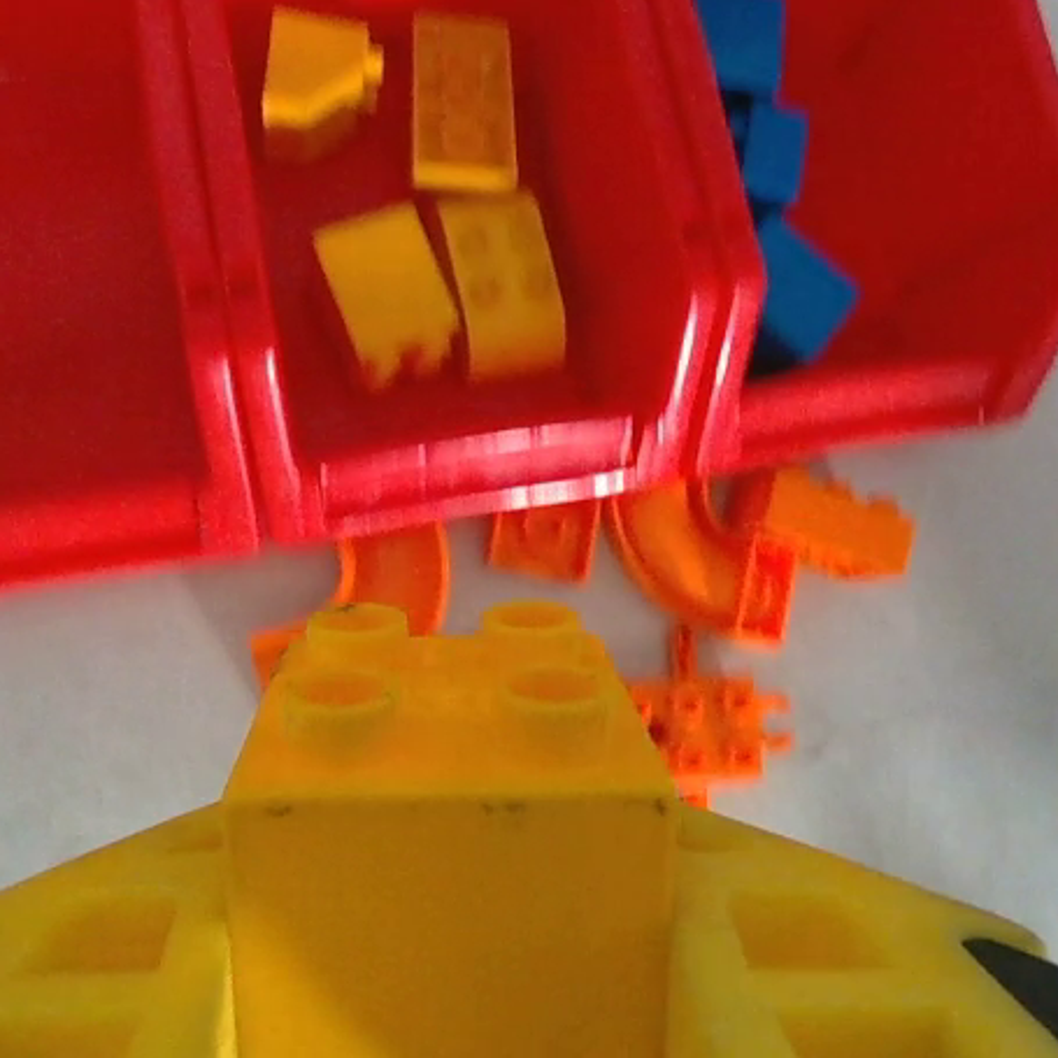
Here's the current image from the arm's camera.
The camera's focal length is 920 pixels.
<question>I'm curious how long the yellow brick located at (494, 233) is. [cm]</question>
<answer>Best guess, 5 centimeters.</answer>
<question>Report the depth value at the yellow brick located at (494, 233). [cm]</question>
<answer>Close to 28 centimeters.</answer>
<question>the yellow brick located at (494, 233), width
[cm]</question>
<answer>Best guess: 3 centimeters.</answer>
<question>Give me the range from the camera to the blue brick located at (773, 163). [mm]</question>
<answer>That's 287 millimeters.</answer>
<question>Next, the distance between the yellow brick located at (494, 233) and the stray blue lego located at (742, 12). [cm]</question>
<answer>I get 11 centimeters.</answer>
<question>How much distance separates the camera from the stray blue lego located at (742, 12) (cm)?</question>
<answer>30 centimeters or so.</answer>
